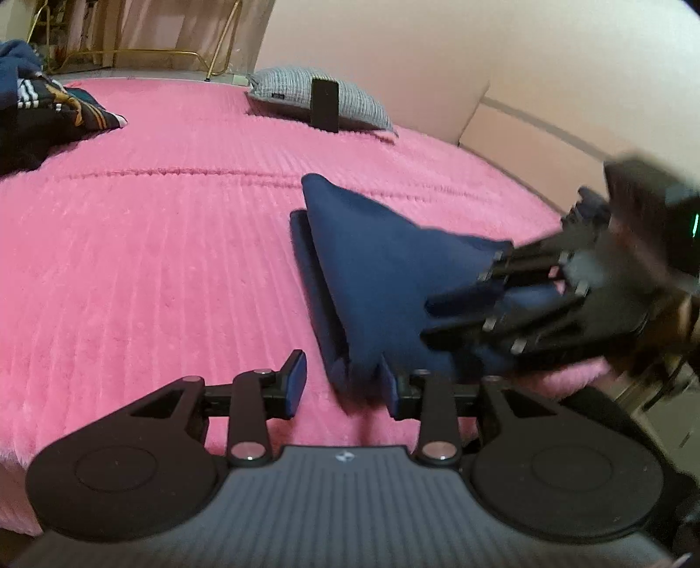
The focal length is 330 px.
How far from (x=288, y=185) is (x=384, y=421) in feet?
1.071

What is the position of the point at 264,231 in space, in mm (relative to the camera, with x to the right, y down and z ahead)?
(-78, -51, 305)

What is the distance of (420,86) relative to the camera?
140.1cm

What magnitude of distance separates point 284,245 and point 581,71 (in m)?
1.638

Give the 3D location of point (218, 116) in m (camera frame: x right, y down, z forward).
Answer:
(-0.293, -0.384, 0.637)

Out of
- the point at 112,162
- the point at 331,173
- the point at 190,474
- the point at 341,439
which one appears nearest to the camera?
the point at 190,474

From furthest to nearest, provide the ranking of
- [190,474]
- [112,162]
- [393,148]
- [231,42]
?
[231,42] > [393,148] > [112,162] > [190,474]

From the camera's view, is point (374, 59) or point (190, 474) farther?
point (374, 59)

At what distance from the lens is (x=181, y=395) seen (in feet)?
0.279

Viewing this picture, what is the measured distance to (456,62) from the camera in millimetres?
1328

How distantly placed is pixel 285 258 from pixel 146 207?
0.157 meters

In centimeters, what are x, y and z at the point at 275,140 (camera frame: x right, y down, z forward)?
(-13.5, -27.6, 57.4)

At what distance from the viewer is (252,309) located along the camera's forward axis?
22.0cm

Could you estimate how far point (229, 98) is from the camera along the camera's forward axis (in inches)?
34.14

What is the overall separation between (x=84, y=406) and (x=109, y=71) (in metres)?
2.406

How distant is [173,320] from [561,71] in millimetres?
1789

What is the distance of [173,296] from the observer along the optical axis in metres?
0.204

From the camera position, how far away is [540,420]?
6.5 centimetres

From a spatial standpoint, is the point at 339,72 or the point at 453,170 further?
the point at 339,72

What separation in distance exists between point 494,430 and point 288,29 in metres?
1.532

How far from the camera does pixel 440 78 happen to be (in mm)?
1383

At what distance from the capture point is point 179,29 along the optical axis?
1.346 meters
